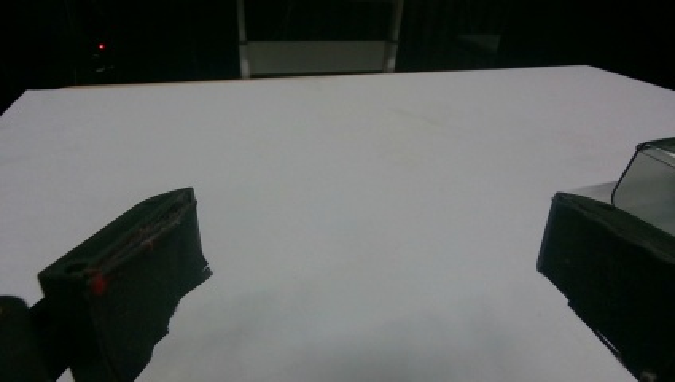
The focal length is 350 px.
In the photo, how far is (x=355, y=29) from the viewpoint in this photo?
5.358ft

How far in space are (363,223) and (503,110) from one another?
26.7cm

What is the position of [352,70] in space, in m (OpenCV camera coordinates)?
(0.087, -0.618, 1.780)

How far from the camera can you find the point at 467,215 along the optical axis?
216 millimetres

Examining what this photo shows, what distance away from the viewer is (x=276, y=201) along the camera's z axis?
0.703ft

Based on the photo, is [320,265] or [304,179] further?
[304,179]

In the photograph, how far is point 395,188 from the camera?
236mm

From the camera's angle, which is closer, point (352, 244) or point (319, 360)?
point (319, 360)

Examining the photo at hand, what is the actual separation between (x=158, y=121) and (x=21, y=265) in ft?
0.554

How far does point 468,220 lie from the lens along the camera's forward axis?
21.2 cm

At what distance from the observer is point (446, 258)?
182 mm

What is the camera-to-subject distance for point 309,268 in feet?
0.561

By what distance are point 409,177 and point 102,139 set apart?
23.7 centimetres

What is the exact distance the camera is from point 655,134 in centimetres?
35.0

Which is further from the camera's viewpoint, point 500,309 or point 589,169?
point 589,169

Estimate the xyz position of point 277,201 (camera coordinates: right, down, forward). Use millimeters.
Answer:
(-36, 7, 214)

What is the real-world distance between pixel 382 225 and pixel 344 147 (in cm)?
10.0
